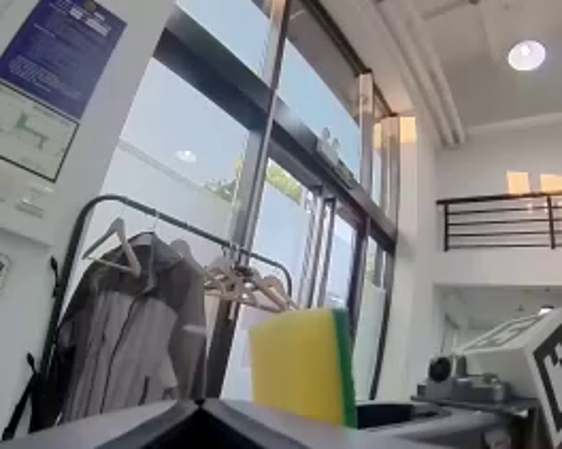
> Which one's further back, pixel (54, 373) or pixel (267, 135)?
Pixel (267, 135).
> Work out how far pixel (267, 135) is from pixel (473, 130).
About 429 centimetres.
> Depth to pixel (473, 130), please.
It's about 485 centimetres away.
